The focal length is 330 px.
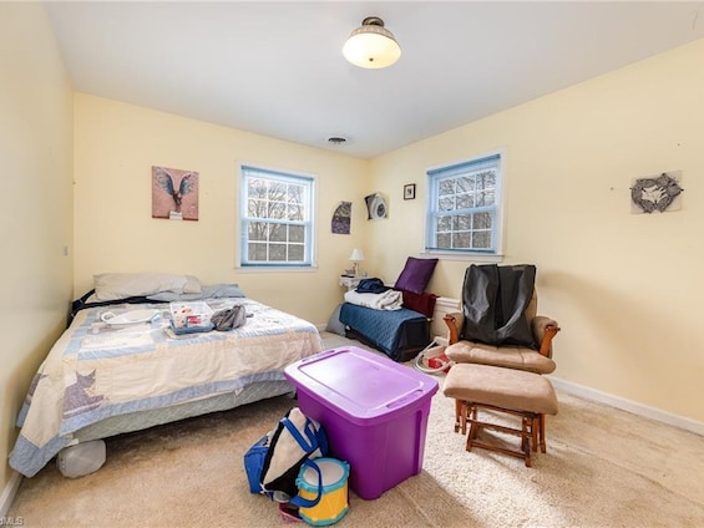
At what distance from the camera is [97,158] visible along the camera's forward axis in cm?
321

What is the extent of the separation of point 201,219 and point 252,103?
1.37 metres

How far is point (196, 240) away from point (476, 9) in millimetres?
3287

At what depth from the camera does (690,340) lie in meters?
2.03

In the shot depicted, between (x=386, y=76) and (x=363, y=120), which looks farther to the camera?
(x=363, y=120)

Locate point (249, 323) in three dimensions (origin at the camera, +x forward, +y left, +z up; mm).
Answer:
(2383, 724, -424)

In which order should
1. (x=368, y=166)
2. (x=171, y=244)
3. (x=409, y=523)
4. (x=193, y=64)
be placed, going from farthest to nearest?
(x=368, y=166) → (x=171, y=244) → (x=193, y=64) → (x=409, y=523)

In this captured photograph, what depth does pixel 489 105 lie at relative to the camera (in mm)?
3018

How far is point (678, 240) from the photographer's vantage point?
2.07 metres

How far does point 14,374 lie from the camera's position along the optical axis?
5.23 feet

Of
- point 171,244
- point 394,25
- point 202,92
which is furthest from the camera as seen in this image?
point 171,244

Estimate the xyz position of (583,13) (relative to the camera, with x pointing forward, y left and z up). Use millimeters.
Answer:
(1817, -1343, 1451)

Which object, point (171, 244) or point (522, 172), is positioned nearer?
point (522, 172)

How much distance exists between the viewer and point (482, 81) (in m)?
2.62

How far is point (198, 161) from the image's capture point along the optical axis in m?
3.67

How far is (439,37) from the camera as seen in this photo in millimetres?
2107

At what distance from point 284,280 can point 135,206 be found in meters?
1.76

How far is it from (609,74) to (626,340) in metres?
2.02

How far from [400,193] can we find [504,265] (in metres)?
1.93

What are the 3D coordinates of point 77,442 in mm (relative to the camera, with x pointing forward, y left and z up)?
(1647, 1314, -861)

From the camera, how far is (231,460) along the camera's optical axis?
179cm

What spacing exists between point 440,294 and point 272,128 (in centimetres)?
272
